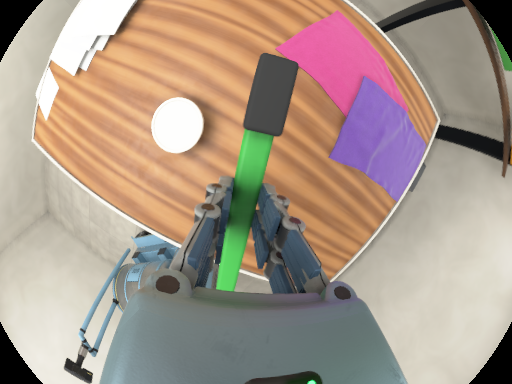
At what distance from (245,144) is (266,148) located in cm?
1.7

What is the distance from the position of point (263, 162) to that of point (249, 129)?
0.03 m

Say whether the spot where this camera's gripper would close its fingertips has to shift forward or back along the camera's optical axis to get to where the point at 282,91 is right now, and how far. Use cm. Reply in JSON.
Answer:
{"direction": "back", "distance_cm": 4.0}

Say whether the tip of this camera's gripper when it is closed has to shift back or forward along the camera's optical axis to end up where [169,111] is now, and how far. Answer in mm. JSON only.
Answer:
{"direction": "forward", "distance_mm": 122}

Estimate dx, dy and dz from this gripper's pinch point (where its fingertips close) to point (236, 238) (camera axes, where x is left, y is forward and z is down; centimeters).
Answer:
(0.9, 2.0, 2.8)

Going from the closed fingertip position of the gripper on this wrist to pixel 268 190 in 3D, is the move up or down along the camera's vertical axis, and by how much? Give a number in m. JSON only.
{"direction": "up", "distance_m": 0.019}

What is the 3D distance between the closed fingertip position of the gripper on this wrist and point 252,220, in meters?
0.02

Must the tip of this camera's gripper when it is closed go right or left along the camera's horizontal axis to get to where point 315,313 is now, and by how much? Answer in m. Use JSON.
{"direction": "right", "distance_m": 0.029}

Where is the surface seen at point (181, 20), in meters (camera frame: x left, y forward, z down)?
(0.162, 0.217, -0.373)

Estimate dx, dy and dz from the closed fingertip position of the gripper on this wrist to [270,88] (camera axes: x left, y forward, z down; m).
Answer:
(-0.021, -0.042, -0.090)

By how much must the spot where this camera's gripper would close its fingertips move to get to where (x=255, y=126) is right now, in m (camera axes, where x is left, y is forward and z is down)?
(-0.011, -0.032, -0.064)

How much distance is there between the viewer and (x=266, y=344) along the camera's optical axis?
3.1 centimetres

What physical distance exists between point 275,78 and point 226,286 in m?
0.23

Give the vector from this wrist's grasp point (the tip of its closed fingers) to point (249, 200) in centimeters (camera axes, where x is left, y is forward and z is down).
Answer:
(-0.5, 0.5, -1.0)

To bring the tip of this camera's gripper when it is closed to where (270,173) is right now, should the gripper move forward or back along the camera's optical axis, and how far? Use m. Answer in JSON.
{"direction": "forward", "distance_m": 0.226}

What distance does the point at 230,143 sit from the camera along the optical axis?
341 mm

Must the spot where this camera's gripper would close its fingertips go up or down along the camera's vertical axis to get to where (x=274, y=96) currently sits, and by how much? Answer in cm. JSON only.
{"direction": "up", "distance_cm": 8.5}

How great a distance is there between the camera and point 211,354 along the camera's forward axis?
1.02 inches

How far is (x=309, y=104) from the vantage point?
320 mm

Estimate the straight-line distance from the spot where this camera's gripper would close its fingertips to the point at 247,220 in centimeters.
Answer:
1.6
